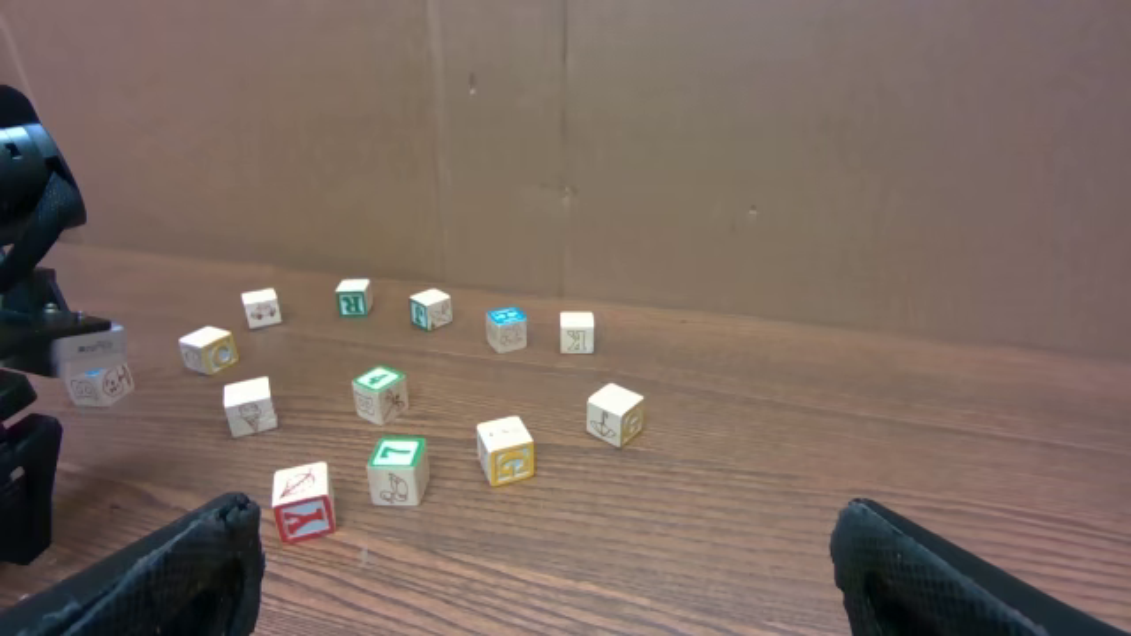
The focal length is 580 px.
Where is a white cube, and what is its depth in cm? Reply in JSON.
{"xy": [614, 414], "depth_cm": 39.5}
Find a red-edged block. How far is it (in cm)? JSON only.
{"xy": [304, 522], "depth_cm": 32.2}
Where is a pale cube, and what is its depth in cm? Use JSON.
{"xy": [398, 461], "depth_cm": 34.4}
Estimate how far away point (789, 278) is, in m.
0.576
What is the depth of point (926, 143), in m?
0.494
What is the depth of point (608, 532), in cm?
33.3
